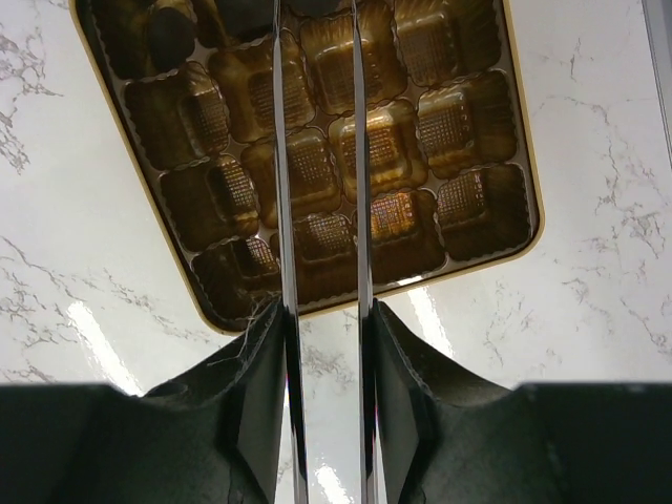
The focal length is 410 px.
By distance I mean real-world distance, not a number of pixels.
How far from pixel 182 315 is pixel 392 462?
217 mm

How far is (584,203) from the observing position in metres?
0.254

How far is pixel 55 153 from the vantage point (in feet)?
0.807

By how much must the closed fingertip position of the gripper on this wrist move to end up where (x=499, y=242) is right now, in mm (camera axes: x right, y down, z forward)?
(88, -26, 65)

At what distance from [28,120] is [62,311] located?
12.3 cm

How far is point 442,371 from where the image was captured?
0.275ft

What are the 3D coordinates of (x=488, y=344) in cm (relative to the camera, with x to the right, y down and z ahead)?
(10.7, 6.3, 28.2)

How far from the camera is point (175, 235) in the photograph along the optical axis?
0.203m

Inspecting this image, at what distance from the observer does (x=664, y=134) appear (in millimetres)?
243

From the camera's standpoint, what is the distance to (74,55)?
0.231 metres

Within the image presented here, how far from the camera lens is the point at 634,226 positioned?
25.8 cm

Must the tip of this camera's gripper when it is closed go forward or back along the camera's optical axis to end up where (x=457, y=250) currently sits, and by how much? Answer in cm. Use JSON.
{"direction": "forward", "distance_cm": 6.3}

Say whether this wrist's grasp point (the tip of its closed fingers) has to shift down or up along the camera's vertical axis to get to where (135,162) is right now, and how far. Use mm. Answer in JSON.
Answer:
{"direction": "up", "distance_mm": 63}

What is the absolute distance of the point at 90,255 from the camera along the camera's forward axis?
0.265 meters

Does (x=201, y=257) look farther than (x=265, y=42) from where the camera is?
Yes

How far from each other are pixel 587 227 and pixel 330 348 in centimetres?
18.4

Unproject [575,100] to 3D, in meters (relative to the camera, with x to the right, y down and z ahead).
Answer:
(0.141, -0.089, 0.237)

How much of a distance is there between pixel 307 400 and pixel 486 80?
0.765 ft

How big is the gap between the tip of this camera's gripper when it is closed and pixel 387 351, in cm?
5.2

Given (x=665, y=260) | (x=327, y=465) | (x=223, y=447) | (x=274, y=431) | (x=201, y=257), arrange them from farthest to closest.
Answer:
(x=327, y=465)
(x=665, y=260)
(x=201, y=257)
(x=274, y=431)
(x=223, y=447)

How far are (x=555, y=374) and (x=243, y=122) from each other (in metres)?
0.266

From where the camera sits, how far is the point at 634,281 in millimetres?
269

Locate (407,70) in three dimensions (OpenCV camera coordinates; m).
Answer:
(0.033, -0.081, 0.183)

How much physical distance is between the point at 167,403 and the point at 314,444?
273mm

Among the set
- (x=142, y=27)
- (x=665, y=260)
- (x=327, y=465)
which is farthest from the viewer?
(x=327, y=465)

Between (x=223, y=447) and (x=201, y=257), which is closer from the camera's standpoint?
(x=223, y=447)

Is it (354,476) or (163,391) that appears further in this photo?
(354,476)
